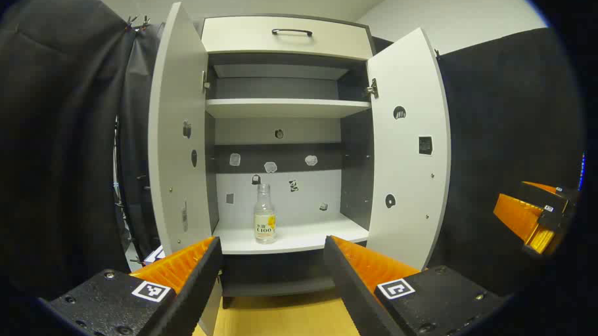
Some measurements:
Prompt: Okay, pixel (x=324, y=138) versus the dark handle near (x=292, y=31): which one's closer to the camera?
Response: dark handle near (x=292, y=31)

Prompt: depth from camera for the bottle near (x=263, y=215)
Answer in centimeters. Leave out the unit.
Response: 53.8

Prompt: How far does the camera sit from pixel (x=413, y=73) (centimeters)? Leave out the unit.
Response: 37.1

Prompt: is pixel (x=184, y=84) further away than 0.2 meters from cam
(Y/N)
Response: Y

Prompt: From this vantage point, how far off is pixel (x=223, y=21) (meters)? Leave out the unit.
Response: 0.431

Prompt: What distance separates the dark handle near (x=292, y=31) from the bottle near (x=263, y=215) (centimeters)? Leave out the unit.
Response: 58.3

